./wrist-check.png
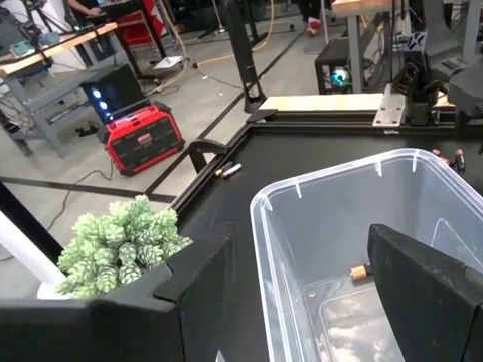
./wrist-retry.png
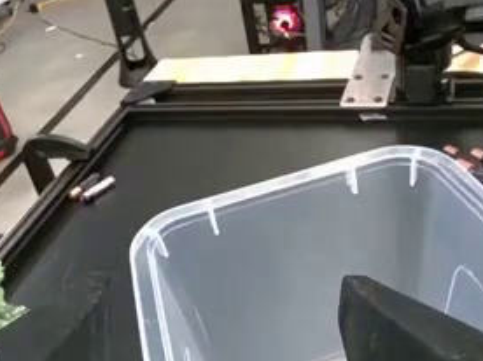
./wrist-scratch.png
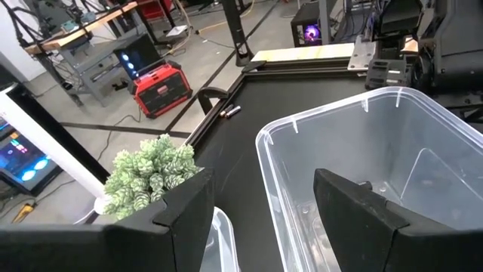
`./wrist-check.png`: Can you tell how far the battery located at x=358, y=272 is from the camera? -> Approx. 38.5 centimeters
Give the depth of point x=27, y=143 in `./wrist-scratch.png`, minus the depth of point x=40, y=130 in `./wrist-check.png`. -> -105.5 centimeters
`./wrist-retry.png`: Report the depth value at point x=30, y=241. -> Approx. 58.8 centimeters
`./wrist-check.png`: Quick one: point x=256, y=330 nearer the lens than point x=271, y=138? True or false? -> True
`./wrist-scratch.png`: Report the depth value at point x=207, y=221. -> Approx. 9.2 centimeters
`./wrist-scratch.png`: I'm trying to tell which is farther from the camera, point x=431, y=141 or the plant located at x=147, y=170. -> The plant located at x=147, y=170
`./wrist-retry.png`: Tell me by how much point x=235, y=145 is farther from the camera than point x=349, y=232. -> Approx. 32.0 centimeters
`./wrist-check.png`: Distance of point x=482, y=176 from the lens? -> Approx. 46.9 centimeters
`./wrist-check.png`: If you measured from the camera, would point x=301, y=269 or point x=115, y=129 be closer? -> Point x=301, y=269
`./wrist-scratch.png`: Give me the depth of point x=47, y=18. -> Approx. 276.9 centimeters
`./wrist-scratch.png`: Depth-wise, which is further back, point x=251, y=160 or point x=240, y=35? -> Point x=240, y=35
